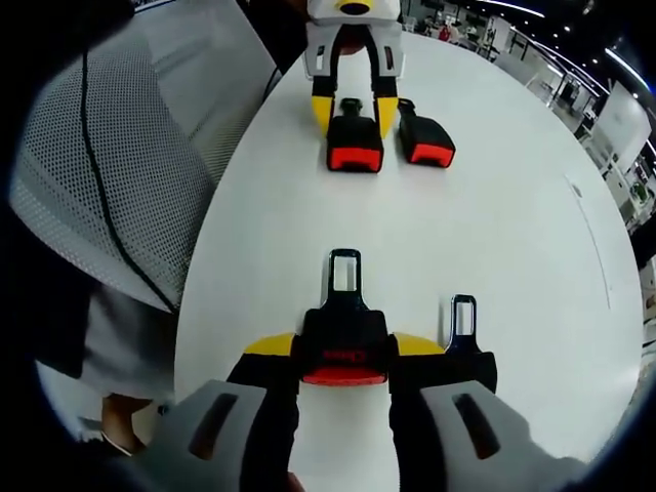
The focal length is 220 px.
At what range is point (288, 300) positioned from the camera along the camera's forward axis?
145mm

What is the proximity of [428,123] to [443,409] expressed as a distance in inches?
10.04

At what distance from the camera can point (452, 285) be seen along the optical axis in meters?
0.153

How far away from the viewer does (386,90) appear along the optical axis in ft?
0.572

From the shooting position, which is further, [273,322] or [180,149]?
[180,149]

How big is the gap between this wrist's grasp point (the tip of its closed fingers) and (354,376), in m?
0.024

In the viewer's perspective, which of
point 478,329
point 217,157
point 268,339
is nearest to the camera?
point 268,339

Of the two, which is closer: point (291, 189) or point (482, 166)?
point (291, 189)

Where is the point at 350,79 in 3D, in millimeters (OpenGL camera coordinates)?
(29, 316, -326)

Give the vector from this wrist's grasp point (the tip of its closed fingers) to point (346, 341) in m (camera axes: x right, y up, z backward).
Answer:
(0.003, 0.008, 0.012)

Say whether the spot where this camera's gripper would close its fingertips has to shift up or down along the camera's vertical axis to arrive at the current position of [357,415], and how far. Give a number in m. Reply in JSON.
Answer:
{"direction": "down", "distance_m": 0.048}

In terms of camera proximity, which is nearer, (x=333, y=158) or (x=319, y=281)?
(x=319, y=281)

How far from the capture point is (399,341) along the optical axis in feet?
0.325

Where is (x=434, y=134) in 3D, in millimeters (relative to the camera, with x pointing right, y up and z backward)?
(105, 116, -191)

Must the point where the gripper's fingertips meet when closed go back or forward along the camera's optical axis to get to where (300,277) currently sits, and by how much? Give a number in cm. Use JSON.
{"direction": "forward", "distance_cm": 2.8}

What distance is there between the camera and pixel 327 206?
0.601 feet

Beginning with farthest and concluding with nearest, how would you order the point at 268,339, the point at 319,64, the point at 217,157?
1. the point at 217,157
2. the point at 319,64
3. the point at 268,339

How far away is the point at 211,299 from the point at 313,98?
0.206 m

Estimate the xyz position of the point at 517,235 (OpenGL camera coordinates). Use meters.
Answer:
(0.203, 0.011, -0.179)

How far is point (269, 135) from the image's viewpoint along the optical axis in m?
0.233

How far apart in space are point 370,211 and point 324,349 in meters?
0.118

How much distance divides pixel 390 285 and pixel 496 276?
107mm

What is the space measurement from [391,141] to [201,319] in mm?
262

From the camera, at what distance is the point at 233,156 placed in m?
0.216

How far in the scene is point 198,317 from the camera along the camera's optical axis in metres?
0.134

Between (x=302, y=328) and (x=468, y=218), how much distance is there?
0.591 ft

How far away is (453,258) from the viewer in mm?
164
